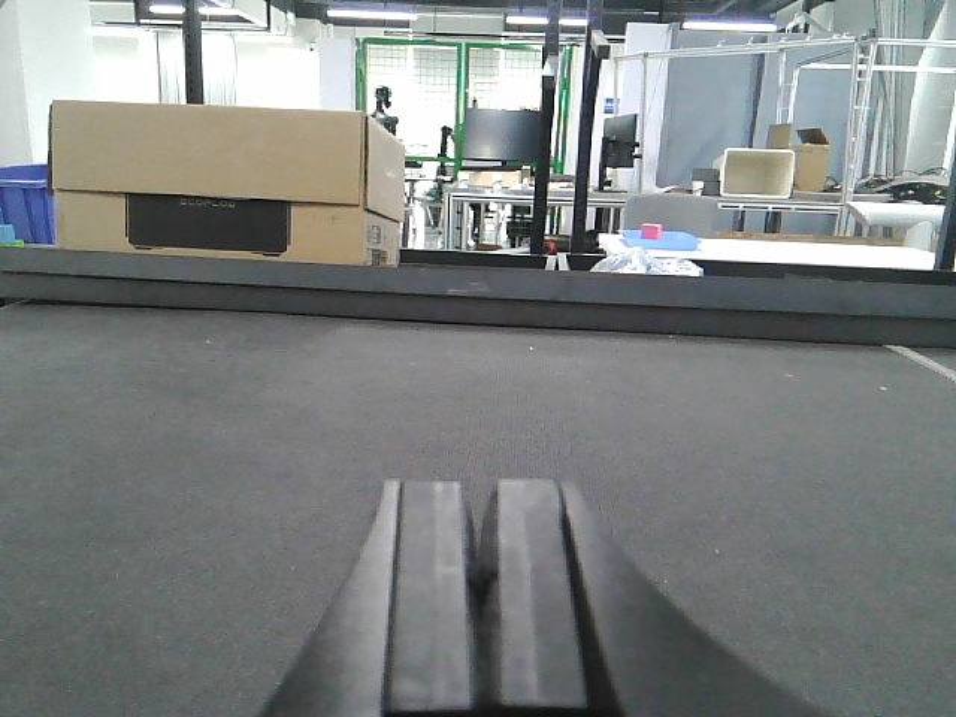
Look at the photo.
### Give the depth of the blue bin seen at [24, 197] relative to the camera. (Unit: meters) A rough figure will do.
Estimated at 1.72 meters.

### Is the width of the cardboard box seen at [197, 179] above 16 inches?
no

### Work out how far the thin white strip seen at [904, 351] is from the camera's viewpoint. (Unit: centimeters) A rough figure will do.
The thin white strip seen at [904, 351] sits about 97 centimeters away.

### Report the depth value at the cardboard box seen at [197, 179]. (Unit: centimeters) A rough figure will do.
Estimated at 107 centimeters.

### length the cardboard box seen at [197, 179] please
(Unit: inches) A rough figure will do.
It comes to about 20 inches.

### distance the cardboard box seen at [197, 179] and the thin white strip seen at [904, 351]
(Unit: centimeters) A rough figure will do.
Roughly 99 centimeters in a straight line.

